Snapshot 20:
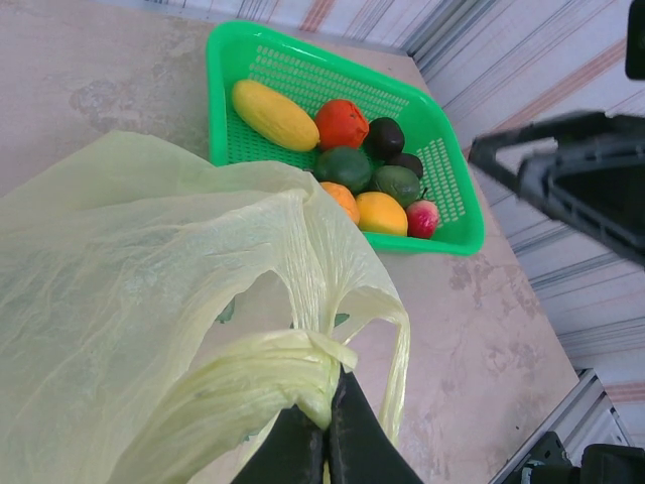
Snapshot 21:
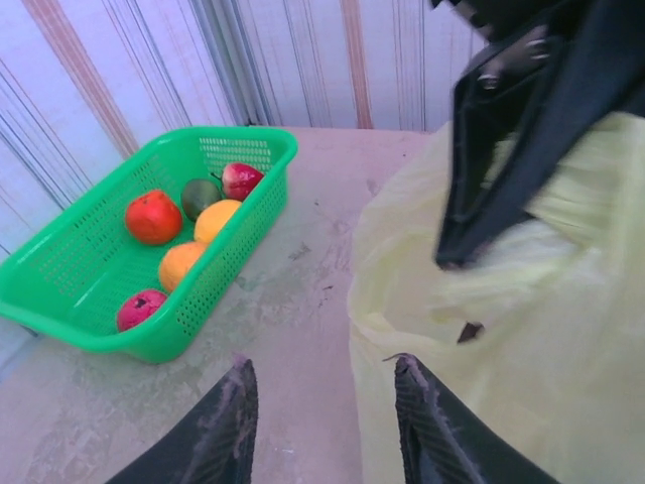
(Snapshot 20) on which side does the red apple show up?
right

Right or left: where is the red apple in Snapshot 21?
left

